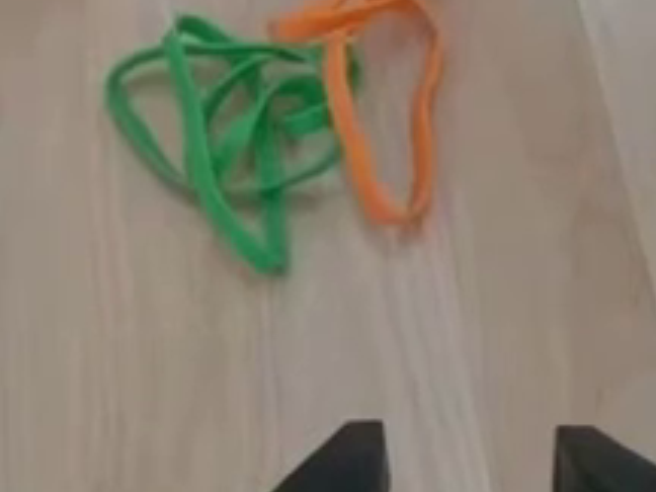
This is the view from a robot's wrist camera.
(1) depth of the spot at pixel (1,86)
Reply in plain English.
Solution: That's 28.0 cm.
(2) Camera distance of the spot at pixel (539,490)? Reply in plain English.
Solution: About 21.8 cm.
(3) Range to the spot at pixel (353,31)? Reply in plain English.
Solution: 27.1 cm or so.
(4) What's the camera's distance to the spot at pixel (548,28)? Reply in plain English.
Solution: Estimated at 27.5 cm.
(5) i need the depth for the spot at pixel (22,454)
Reply in plain English.
Solution: Close to 23.2 cm.
(6) Is the gap between the camera and the spot at pixel (211,171) smaller than 34 cm?
Solution: yes
